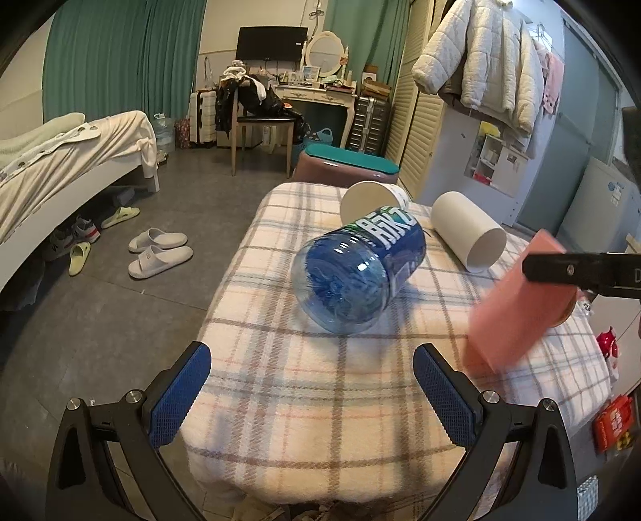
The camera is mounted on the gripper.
In pixel coordinates, is x of the blue-labelled plastic bottle @ (348, 273) minus x of the white cup @ (475, 237) positive or negative?
negative
With pixel x growing to the right, is the x of the blue-labelled plastic bottle @ (348, 273) minus the x of the white cup @ (475, 237) positive or negative?
negative
